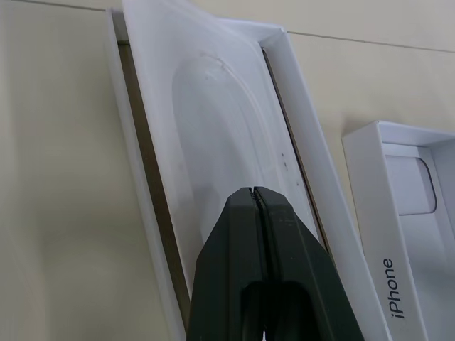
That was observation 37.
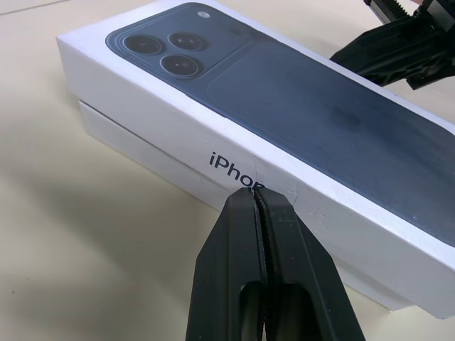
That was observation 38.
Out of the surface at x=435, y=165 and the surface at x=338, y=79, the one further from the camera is the surface at x=338, y=79.
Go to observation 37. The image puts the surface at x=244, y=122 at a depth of 14.7 cm.
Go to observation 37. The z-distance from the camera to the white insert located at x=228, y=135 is 13.9 cm.
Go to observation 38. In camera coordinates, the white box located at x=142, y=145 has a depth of 11.9 cm.
